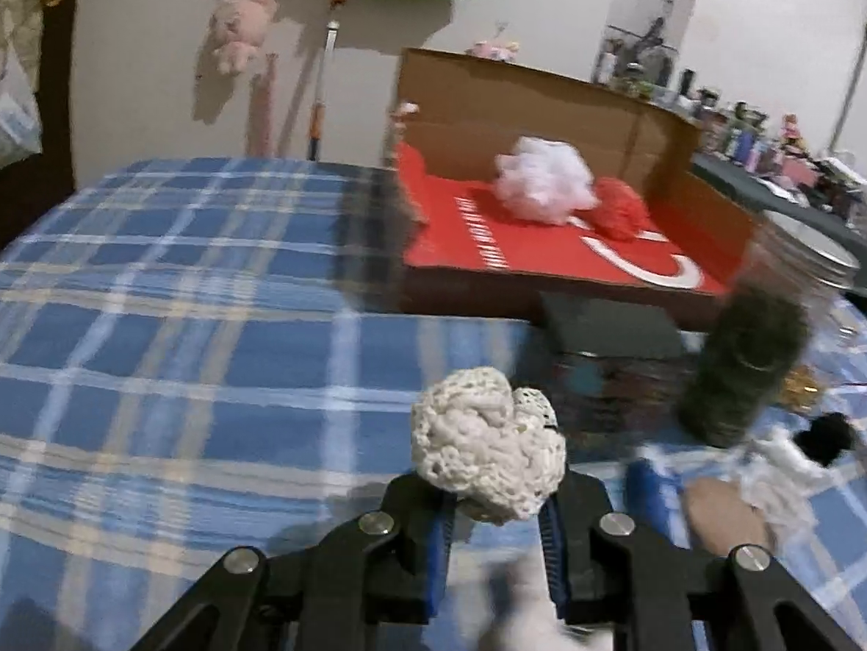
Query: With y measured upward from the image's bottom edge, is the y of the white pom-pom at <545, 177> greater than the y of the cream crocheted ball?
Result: yes
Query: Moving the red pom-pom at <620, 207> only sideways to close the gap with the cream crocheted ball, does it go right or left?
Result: left
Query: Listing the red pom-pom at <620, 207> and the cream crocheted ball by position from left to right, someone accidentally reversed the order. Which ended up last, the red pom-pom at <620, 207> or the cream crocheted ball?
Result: the cream crocheted ball
